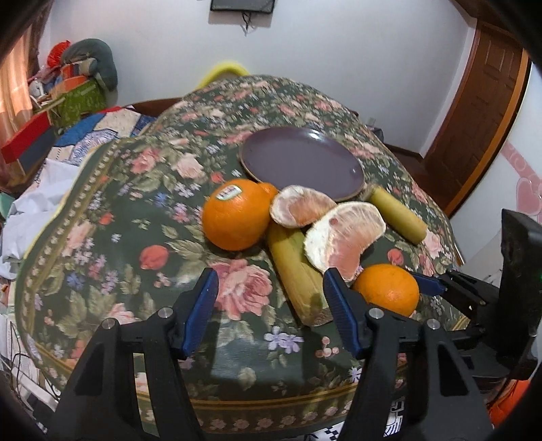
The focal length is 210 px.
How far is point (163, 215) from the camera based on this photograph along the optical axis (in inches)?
7.77

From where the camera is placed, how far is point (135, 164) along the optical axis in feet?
0.81

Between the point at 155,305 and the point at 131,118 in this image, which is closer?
the point at 155,305

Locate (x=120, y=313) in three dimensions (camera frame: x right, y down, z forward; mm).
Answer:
(-124, 78, 124)

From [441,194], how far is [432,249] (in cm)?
189.6

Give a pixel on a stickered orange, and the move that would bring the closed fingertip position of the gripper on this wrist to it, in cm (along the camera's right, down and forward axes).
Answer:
[235, 214], offset (-2.8, -3.8, 3.2)

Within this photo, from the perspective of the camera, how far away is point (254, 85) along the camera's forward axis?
1.792 ft

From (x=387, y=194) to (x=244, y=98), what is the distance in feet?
1.41

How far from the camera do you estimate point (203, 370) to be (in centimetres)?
11.2

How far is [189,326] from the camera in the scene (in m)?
0.07

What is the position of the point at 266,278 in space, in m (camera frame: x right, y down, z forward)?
(-0.004, 0.052, 0.176)

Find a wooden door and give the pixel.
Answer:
[480,112]

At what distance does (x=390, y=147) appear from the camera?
1.84 meters

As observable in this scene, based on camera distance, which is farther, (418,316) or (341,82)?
(341,82)

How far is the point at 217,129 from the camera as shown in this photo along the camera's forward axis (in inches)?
15.42

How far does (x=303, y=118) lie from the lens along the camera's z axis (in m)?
0.49

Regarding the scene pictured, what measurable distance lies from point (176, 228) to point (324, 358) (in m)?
0.18

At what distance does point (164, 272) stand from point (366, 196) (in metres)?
0.26
